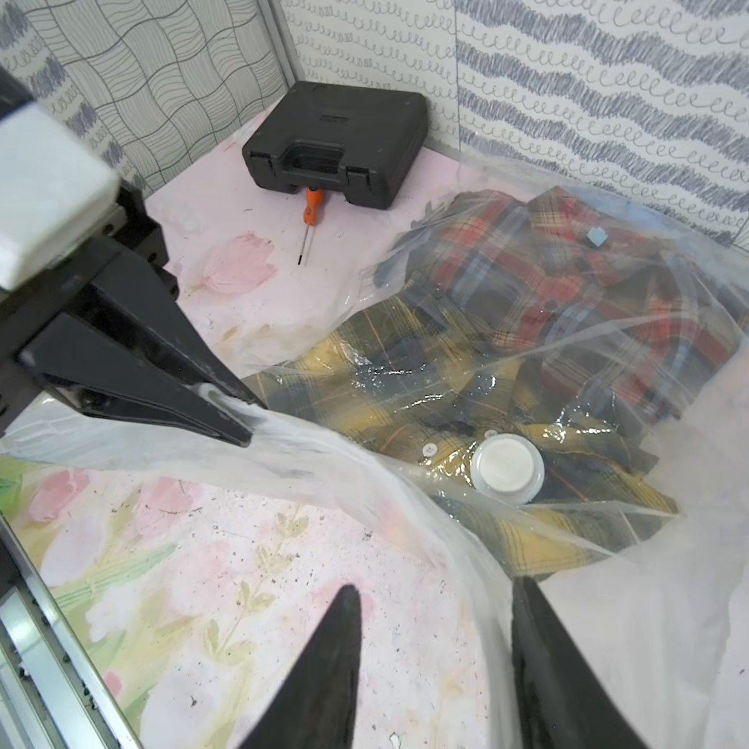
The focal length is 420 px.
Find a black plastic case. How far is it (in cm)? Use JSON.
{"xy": [338, 138], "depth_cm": 59.8}
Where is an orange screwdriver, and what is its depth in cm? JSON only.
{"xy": [313, 193], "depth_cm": 61.6}
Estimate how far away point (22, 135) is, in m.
0.091
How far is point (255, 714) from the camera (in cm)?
35.0
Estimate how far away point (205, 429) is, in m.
0.177
